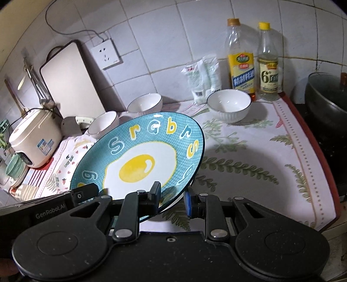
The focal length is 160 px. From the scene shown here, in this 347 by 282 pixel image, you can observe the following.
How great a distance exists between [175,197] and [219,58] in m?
0.456

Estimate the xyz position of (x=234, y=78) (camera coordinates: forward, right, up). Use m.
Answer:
(0.404, 0.181, 0.207)

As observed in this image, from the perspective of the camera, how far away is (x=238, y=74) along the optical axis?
39.1 cm

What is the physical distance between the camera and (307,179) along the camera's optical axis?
239 millimetres

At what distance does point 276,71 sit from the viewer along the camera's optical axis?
13.90 inches

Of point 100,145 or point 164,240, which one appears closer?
point 164,240

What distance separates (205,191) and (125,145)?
0.173 meters

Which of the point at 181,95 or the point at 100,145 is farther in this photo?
the point at 181,95

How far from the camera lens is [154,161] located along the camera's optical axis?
20.4 centimetres

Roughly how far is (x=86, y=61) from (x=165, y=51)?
28.8cm

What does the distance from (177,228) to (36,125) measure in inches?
27.00

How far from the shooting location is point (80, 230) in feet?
0.171

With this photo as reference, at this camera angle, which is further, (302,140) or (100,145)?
(302,140)

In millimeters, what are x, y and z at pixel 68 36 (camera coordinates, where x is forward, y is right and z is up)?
(381, -370, 413)

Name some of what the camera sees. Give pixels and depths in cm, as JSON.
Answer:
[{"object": "white packet", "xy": [201, 80], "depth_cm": 44.9}, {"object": "floral cloth", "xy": [249, 162], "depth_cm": 31.4}]

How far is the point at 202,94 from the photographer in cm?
47.0

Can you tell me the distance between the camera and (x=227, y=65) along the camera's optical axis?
0.431 metres

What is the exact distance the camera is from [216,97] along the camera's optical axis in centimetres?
43.0
